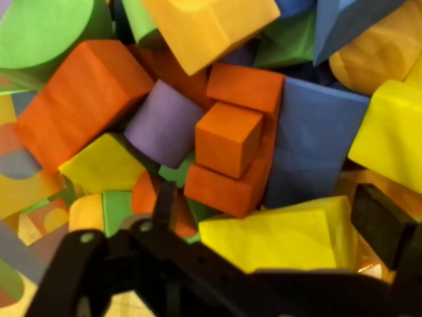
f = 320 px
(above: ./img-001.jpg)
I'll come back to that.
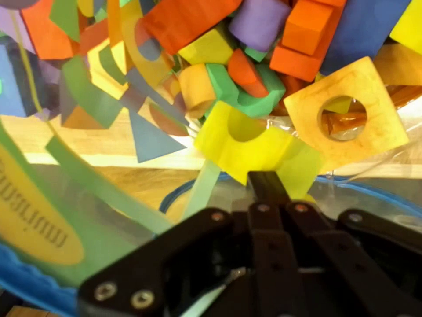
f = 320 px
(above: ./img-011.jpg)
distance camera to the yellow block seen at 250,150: 7 inches
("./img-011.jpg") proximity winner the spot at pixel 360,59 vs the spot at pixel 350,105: The spot at pixel 360,59
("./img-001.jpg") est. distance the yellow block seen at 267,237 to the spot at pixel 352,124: 3 inches
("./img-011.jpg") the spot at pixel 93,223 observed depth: 7 inches
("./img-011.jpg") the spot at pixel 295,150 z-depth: 7 inches
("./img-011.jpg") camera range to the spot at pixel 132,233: 7 inches
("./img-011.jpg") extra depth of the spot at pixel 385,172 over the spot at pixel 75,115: 7 inches
